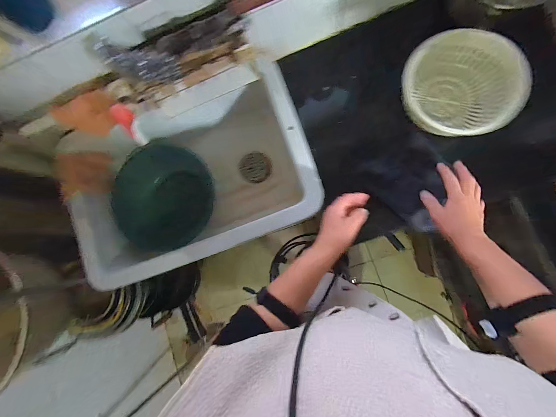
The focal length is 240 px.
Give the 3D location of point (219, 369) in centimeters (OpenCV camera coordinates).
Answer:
(-4.8, 13.1, 19.1)

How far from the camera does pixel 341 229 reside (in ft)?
1.246

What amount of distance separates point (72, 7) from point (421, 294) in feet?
4.649

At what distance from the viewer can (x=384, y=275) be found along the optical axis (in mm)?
1163

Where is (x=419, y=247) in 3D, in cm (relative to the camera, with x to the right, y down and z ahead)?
(67.4, 18.5, 112.5)

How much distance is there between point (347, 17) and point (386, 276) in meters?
1.045

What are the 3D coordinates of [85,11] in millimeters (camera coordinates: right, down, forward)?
(-376, -384, 460)

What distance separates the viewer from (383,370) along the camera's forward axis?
8.02 inches

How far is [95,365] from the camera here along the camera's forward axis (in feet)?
2.610

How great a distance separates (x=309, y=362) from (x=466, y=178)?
1.437 ft

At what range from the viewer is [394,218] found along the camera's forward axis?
1.746ft

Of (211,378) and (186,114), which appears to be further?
(186,114)

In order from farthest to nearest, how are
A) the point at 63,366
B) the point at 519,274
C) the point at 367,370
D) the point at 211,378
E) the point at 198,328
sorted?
the point at 198,328 > the point at 63,366 > the point at 519,274 > the point at 367,370 > the point at 211,378

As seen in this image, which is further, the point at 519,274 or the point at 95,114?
the point at 95,114

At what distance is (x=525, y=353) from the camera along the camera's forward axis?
0.299 m

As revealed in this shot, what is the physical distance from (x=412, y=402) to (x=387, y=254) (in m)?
1.044

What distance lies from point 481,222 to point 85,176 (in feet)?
2.939

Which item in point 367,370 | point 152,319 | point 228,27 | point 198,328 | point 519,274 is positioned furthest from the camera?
point 198,328

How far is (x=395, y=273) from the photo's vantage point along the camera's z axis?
1115 millimetres

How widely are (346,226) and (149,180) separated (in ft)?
2.040

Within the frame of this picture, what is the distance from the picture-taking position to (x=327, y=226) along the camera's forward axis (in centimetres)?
40.4

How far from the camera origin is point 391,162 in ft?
1.768

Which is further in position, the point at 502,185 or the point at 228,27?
the point at 502,185
